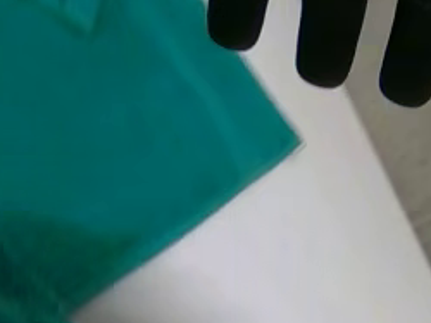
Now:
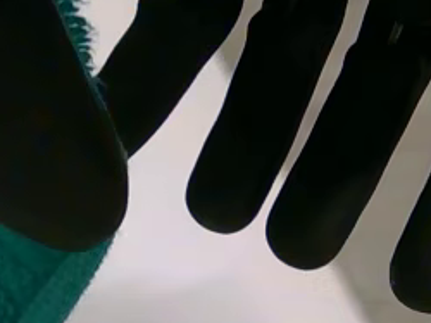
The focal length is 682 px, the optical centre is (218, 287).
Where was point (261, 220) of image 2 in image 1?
out of view
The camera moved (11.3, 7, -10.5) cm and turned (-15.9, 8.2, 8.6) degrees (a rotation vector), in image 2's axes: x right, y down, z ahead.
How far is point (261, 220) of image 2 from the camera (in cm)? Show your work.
Match in image 1: out of view, so can't triangulate
Depth ≈ 62.8 cm
